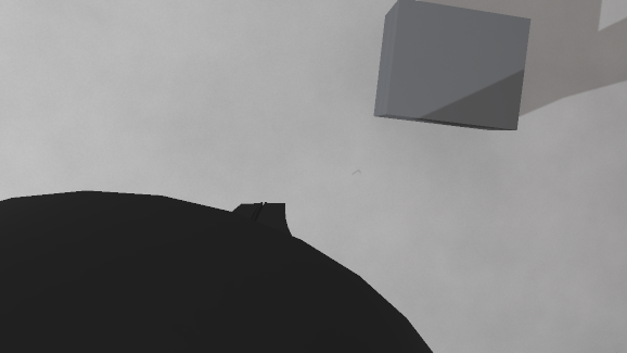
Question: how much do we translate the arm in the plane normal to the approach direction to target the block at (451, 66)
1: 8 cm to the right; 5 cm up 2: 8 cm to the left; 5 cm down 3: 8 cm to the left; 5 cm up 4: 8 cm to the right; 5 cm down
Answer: 1

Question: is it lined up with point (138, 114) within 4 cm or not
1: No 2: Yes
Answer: 1

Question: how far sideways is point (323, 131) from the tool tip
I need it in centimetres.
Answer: 2 cm to the right

